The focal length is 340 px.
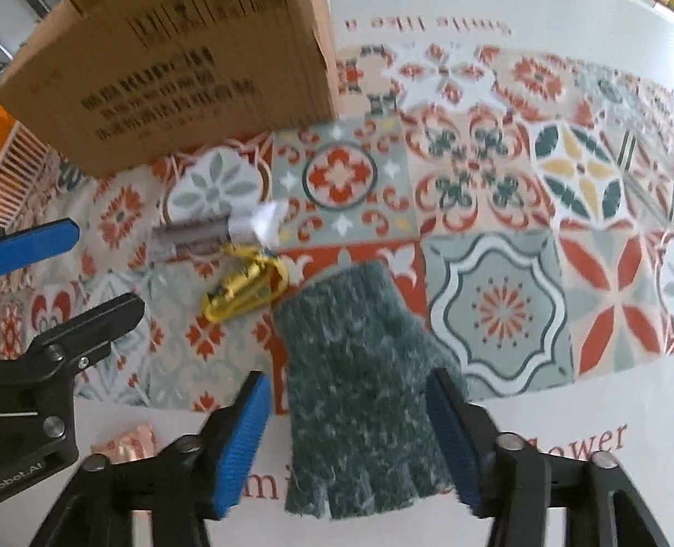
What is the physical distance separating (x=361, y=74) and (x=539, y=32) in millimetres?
215

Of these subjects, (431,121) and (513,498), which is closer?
(513,498)

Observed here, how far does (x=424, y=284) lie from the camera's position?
7.60 inches

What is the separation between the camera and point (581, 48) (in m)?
0.234

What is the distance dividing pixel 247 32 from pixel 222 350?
0.610 feet

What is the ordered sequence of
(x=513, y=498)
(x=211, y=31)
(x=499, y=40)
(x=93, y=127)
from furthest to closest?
(x=499, y=40)
(x=93, y=127)
(x=211, y=31)
(x=513, y=498)

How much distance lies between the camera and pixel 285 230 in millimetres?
214

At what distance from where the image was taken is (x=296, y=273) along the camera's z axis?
205 millimetres

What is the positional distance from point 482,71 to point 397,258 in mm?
189

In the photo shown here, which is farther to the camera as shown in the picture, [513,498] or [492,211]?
[492,211]

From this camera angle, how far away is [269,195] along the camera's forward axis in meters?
0.222

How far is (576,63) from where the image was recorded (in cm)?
22.7

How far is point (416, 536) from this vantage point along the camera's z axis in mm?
153

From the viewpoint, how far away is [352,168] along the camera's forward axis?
0.719 feet

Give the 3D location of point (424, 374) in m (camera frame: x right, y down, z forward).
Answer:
(0.043, 0.049, 0.157)

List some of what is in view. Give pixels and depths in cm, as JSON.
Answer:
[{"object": "dark green knitted fingerless glove", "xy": [360, 389], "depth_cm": 16.0}]

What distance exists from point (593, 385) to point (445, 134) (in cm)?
19.9

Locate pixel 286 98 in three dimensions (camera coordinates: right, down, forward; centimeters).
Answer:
(-3.4, -11.5, 20.0)
